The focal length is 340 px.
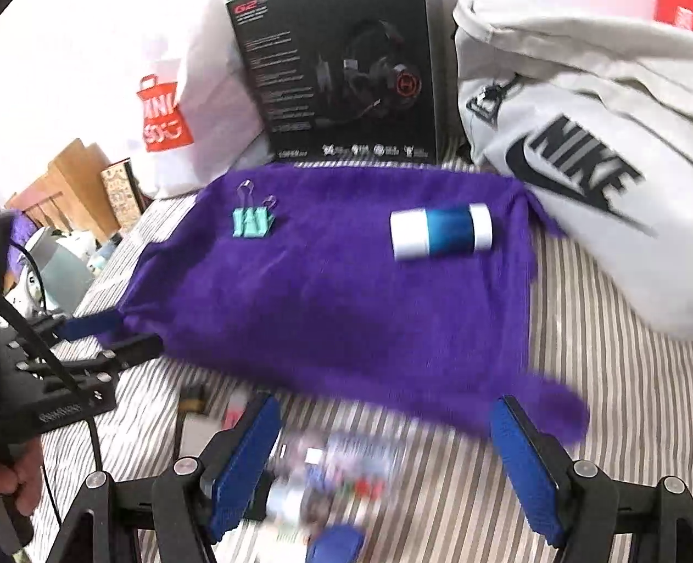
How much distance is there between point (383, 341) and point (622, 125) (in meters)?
0.229

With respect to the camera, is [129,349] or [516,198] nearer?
[129,349]

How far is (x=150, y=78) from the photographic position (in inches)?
11.35

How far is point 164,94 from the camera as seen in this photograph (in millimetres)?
300

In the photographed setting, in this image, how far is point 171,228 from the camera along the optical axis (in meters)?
0.407

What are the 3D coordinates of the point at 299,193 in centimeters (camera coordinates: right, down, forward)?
(-5.1, -9.2, 34.3)

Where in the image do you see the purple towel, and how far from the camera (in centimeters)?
(324, 299), 26.0 centimeters

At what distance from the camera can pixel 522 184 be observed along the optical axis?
0.243 metres

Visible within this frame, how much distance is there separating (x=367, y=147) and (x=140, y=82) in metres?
0.294

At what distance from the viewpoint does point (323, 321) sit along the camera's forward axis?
24.8 cm

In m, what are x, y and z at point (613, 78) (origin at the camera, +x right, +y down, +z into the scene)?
(0.190, -0.161, 0.158)

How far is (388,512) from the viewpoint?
0.158m

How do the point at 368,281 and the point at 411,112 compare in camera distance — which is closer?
the point at 368,281

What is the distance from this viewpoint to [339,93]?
1.058 ft

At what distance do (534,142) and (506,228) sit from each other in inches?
2.97

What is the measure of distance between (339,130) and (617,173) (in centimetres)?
29.0

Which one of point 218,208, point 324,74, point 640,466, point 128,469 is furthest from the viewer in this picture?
point 218,208

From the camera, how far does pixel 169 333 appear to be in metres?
0.236
